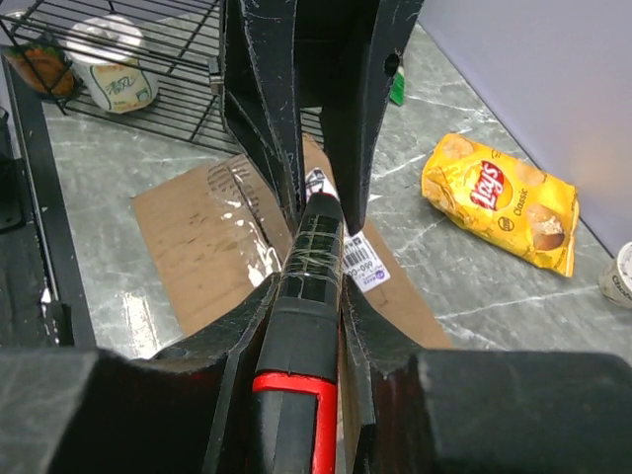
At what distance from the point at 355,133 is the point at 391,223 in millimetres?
411

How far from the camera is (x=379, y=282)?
0.335 metres

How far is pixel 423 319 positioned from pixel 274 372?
265 mm

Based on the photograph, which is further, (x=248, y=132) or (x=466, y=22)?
(x=466, y=22)

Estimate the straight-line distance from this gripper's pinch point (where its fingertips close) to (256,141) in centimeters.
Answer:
9.0

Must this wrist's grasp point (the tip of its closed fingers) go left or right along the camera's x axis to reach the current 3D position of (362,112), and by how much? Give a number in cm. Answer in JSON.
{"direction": "right", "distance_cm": 2.3}

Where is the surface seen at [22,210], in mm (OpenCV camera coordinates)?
(-418, -34, 533)

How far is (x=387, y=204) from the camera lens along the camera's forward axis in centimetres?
59.1

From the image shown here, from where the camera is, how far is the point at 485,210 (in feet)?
1.856

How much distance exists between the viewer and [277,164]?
0.189 meters

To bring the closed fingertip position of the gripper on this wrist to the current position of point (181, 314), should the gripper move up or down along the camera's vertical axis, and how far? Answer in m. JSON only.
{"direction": "down", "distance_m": 0.044}

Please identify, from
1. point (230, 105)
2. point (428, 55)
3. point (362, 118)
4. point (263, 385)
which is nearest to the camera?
point (263, 385)

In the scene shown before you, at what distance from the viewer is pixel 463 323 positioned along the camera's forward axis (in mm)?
520

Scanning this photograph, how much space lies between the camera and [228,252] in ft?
1.041

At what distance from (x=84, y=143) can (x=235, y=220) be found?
41.5 centimetres

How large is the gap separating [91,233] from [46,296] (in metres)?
0.096

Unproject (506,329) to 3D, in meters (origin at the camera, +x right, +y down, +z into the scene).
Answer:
(0.247, 0.127, 0.521)

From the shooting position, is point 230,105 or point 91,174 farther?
point 91,174

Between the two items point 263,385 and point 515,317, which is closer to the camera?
point 263,385

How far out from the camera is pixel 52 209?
1.781 ft

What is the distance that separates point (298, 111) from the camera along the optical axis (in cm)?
16.2

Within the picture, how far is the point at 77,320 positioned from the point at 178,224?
26.4cm

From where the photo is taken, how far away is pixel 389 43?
0.522 ft

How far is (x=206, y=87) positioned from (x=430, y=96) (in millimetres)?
394

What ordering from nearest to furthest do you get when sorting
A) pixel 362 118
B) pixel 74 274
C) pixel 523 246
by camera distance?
pixel 362 118 → pixel 74 274 → pixel 523 246

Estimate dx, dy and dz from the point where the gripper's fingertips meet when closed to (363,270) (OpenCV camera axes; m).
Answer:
(0.041, 0.012, 0.190)

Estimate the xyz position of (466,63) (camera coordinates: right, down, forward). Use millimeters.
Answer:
(269, -321, 723)
